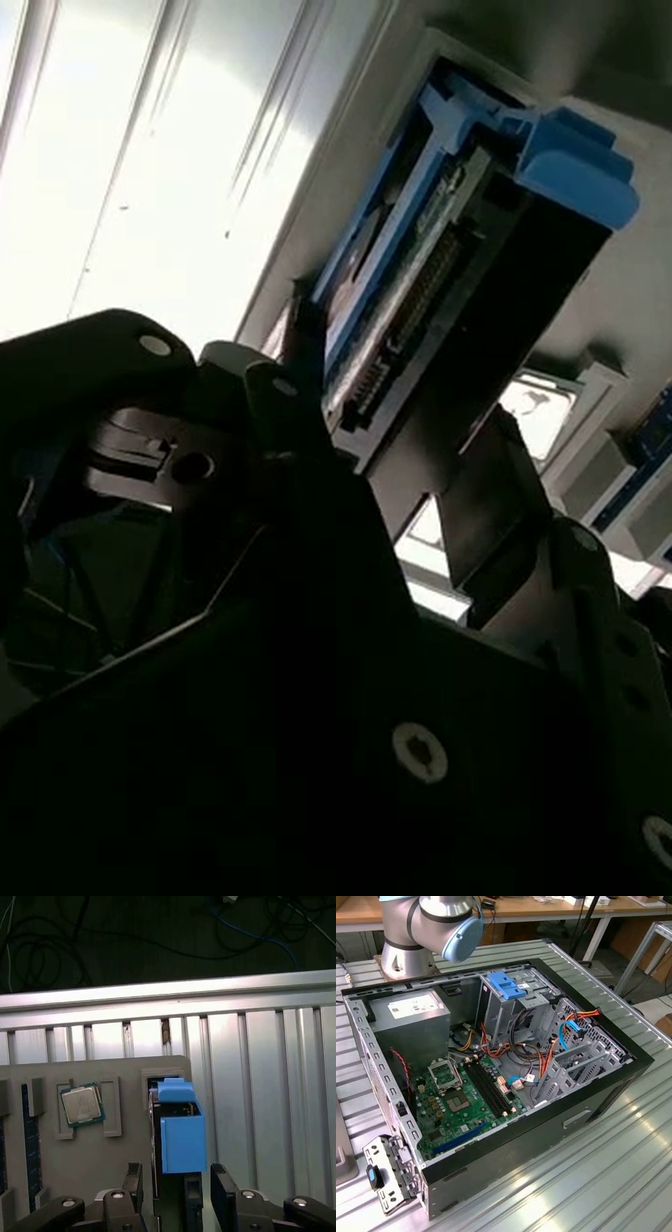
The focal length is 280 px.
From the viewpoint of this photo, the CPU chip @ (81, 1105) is 26.4 cm away.
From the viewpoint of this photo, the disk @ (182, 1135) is 12.9 cm away.
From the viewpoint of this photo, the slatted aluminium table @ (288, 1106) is 29.5 cm away.
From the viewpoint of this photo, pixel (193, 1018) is 29.1 cm away.
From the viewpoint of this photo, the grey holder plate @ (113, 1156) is 27.6 cm away.
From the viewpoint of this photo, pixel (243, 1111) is 29.2 cm away.
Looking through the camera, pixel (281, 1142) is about 29.4 cm away.
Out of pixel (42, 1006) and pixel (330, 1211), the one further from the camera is pixel (42, 1006).
